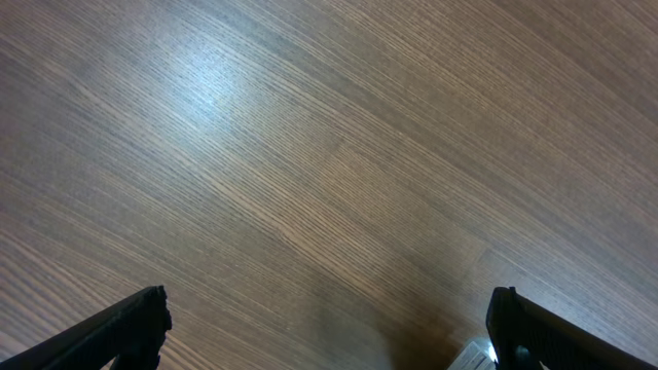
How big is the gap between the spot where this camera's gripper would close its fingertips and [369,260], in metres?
0.205

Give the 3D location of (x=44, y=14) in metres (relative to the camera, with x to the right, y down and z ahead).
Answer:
(-0.229, -0.137, 0.265)

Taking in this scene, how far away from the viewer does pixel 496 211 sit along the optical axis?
11.97 inches

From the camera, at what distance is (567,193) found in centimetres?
31.0

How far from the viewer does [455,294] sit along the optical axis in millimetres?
303

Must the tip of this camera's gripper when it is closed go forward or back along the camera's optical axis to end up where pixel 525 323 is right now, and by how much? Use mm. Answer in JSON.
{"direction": "back", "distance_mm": 18}

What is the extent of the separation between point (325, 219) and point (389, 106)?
0.371 ft

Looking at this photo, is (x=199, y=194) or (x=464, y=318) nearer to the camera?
(x=199, y=194)

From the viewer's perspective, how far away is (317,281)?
0.292 metres

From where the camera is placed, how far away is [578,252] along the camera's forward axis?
1.026 ft

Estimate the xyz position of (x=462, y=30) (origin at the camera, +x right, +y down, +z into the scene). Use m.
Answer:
(0.117, -0.138, 0.295)

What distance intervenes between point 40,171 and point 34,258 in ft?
0.235

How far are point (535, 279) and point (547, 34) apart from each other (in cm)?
22.6

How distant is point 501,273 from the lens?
0.306m

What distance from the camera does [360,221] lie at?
11.53 inches

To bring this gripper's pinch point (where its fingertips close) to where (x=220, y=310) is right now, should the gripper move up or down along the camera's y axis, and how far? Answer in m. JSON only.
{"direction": "down", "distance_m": 0.074}

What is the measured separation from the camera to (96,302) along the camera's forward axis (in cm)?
27.5

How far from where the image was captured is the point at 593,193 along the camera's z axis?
31.2 cm

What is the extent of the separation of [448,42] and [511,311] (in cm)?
27.1

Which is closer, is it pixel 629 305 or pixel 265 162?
pixel 265 162

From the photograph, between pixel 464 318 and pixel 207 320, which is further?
pixel 464 318

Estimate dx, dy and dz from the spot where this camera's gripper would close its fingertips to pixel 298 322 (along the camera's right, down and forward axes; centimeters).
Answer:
(-2.7, 8.6, 19.6)

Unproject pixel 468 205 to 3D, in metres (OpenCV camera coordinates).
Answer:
(0.124, 0.017, 0.301)

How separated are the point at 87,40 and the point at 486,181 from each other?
0.359 m

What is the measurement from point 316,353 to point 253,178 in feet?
0.536
